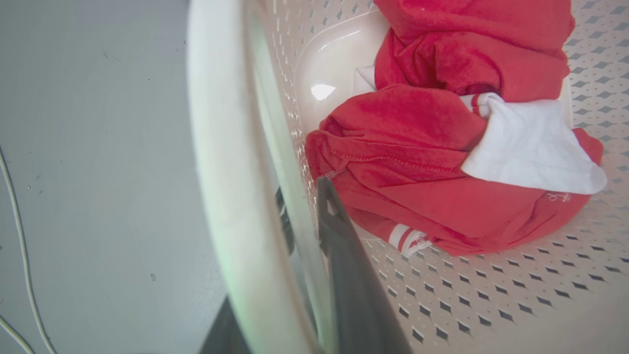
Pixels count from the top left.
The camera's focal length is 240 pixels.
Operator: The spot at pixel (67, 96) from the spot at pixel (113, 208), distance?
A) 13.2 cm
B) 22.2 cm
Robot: B)
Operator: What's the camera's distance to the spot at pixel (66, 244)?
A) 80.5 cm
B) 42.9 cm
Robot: B)
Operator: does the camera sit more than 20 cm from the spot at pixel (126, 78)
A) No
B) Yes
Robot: B)
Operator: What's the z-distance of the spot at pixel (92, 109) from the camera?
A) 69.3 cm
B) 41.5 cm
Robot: B)
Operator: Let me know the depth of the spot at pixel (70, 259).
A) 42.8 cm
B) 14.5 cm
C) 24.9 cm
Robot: A)
